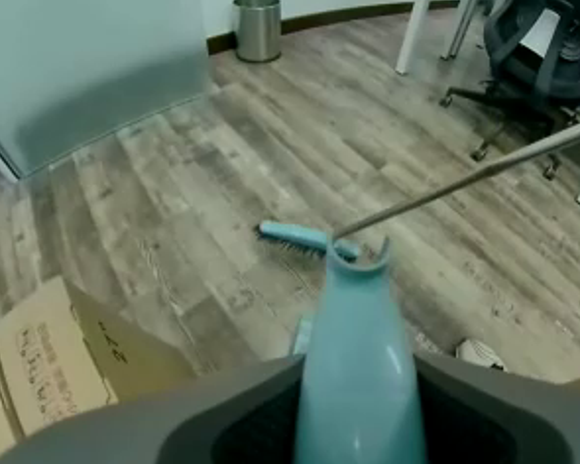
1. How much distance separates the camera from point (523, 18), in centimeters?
Close to 68.2 centimeters.
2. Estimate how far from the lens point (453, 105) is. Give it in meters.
Close to 1.255 meters.
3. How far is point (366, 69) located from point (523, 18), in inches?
Approximately 33.0 inches.
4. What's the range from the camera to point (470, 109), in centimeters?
Its depth is about 124.4 centimeters.
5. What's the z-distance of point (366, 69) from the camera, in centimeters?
The depth is 140.1 centimeters.
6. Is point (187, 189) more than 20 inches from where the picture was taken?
Yes.
